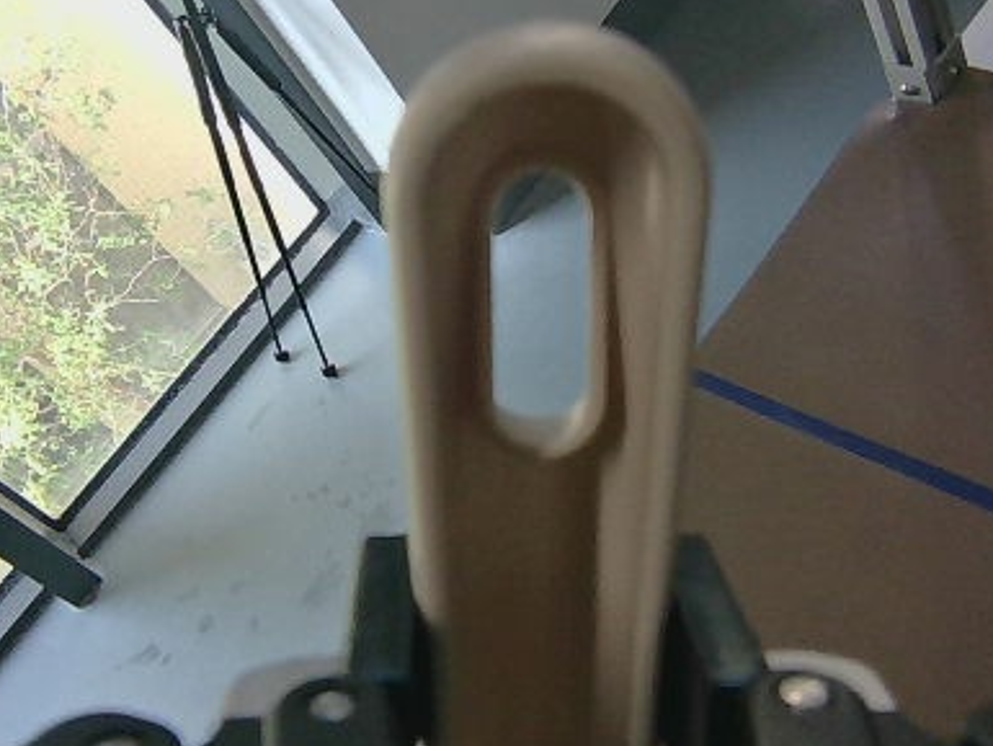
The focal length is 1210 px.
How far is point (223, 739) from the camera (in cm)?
11.0
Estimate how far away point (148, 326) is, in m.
2.071
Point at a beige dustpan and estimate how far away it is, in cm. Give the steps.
Pixel: (542, 522)
Opposite edges: (413, 473), (674, 473)
Size in pixels = 674 - 413 = 261 px
Real size ≈ 2.8 cm
Depth = focal length · real size / size in pixels = 1210 · 2.8 / 261 = 13.0 cm
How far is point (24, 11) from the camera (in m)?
1.767
